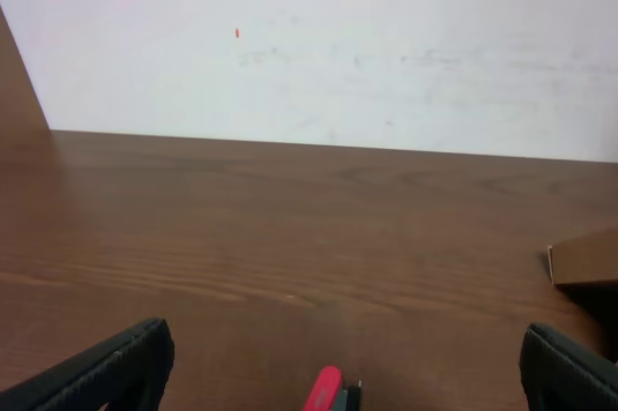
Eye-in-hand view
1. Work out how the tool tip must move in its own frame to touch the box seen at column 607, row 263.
203mm to the right, then 92mm down, then 168mm forward
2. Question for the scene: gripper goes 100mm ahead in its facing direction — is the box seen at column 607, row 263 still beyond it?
yes
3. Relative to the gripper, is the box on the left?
no
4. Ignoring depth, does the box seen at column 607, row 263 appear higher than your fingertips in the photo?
yes
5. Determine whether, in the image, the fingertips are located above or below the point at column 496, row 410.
above
